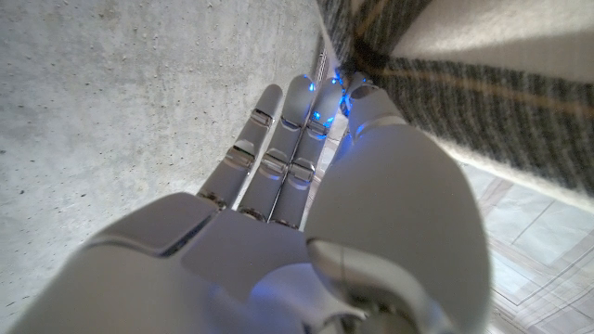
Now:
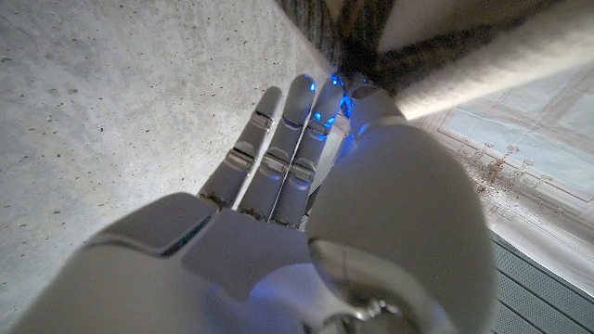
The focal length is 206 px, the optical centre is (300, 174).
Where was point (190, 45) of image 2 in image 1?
[154, 121]
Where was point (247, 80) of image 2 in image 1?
[211, 153]
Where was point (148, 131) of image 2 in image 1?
[83, 195]
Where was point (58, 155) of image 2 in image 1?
out of view
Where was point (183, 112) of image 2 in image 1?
[132, 179]
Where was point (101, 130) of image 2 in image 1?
[22, 192]
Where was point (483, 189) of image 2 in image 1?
hidden
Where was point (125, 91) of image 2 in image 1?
[67, 156]
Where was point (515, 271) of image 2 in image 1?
out of view
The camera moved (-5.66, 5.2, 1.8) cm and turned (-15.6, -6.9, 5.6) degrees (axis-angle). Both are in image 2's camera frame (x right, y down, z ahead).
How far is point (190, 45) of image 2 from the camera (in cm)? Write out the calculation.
In image 1: (154, 121)
Lens distortion: small, but non-square pixels can throw off triangulation
Depth ≈ 47.9 cm
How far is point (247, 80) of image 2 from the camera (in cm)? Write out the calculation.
In image 1: (211, 153)
Lens distortion: small, but non-square pixels can throw off triangulation
Depth ≈ 64.6 cm
